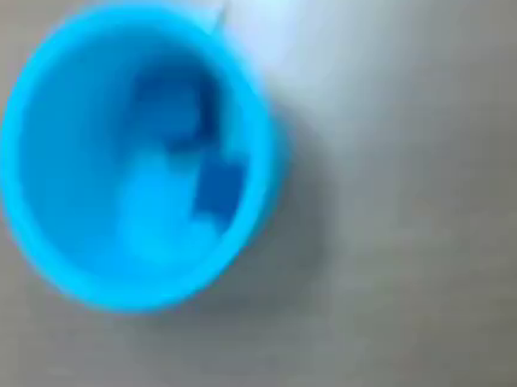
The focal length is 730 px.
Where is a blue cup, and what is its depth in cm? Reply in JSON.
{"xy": [144, 162], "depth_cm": 32.1}
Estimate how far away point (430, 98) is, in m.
0.29
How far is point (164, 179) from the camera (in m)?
0.32
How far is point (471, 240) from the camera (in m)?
0.30
